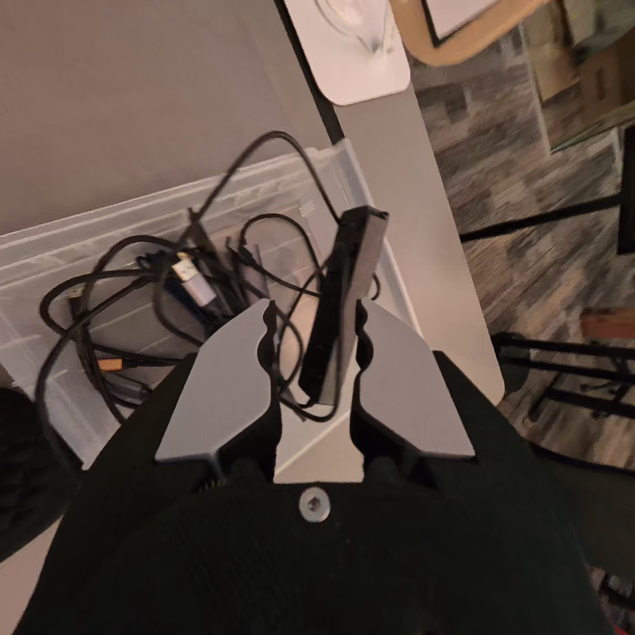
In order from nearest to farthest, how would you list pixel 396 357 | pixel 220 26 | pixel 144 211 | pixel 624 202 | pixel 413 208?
pixel 396 357 → pixel 144 211 → pixel 220 26 → pixel 413 208 → pixel 624 202

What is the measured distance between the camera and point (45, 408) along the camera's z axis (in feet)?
0.596

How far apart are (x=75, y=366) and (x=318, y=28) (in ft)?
1.455

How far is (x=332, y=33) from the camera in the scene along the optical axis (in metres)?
0.328

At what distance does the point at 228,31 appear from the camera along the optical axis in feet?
0.916

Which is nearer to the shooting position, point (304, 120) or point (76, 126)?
point (76, 126)

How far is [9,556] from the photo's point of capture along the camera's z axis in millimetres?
202

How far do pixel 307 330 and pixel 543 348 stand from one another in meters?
0.684

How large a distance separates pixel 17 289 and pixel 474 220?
1899mm

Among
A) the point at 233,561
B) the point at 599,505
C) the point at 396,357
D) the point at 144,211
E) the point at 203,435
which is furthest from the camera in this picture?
the point at 599,505

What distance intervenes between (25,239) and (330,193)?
0.230 metres

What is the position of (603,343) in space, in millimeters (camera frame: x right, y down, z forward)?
(2613, 236, 2429)

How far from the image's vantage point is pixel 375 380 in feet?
0.270

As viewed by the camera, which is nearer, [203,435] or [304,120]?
[203,435]

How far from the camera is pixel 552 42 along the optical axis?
194.3cm

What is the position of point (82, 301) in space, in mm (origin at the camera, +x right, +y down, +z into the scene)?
(-168, -12, 194)

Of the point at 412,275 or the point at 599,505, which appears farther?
the point at 599,505

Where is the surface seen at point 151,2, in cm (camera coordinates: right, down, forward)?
(-15.2, -29.0, 24.9)

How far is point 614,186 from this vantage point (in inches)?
100.03

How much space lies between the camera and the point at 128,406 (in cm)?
24.0

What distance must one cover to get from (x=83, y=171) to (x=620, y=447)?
4.421 metres

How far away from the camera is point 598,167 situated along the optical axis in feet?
7.760

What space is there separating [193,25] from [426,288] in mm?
412
